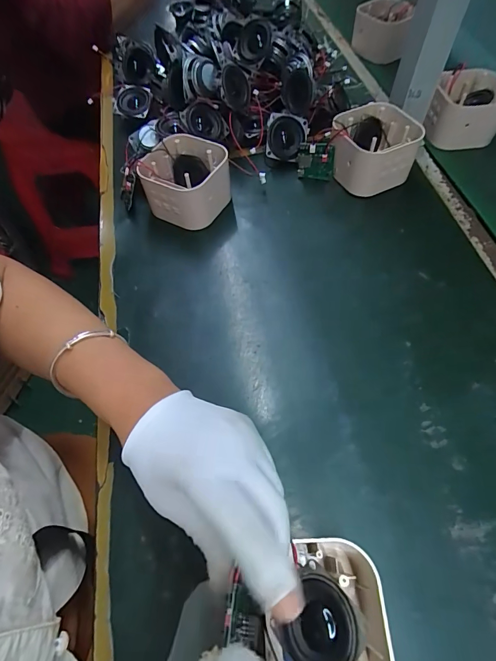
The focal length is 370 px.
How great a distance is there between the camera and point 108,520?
0.29 meters

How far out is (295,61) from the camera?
1.561 feet

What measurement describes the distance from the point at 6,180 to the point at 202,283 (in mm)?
1419

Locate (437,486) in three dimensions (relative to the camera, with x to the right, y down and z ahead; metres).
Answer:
(0.148, 0.122, 0.287)

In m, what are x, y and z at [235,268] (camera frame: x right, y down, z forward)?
(-0.014, -0.070, 0.411)

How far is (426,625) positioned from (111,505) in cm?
24.1

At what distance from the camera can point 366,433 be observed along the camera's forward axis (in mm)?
310

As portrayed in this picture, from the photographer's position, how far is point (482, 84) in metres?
0.50

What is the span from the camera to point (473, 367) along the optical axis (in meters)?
0.34

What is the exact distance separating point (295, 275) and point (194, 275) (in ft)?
0.37

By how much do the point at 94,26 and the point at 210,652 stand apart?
2.759 feet

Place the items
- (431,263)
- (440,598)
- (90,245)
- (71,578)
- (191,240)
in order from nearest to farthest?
(440,598), (71,578), (431,263), (191,240), (90,245)

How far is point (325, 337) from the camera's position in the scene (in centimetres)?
36.3

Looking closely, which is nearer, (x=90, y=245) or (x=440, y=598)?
(x=440, y=598)

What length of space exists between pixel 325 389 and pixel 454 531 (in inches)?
5.50

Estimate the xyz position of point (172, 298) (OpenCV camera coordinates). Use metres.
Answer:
(-0.081, -0.034, 0.394)

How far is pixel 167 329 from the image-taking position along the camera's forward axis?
0.38 m

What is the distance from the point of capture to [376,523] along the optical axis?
0.28 m

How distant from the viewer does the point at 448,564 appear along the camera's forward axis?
0.26 m

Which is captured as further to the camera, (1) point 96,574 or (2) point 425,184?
(2) point 425,184

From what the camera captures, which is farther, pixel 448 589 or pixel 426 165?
pixel 426 165

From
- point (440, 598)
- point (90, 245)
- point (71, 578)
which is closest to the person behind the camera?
point (440, 598)

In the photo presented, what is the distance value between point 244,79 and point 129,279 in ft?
1.03
